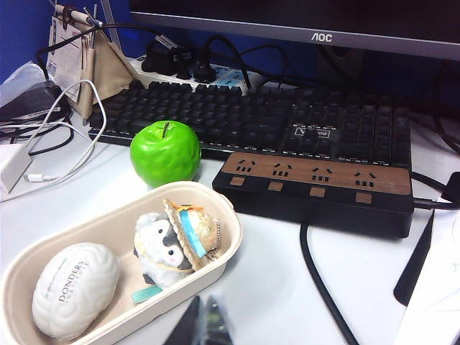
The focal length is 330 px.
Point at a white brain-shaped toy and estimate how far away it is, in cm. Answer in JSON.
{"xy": [75, 287], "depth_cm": 24.6}
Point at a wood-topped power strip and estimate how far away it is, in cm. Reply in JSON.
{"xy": [342, 195], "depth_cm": 31.6}
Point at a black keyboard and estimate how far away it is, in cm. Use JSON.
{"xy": [315, 123], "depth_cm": 41.4}
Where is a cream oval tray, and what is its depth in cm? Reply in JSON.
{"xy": [111, 230], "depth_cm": 30.9}
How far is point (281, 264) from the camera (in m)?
0.304
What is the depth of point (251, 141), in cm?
40.2
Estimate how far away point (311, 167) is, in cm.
35.6
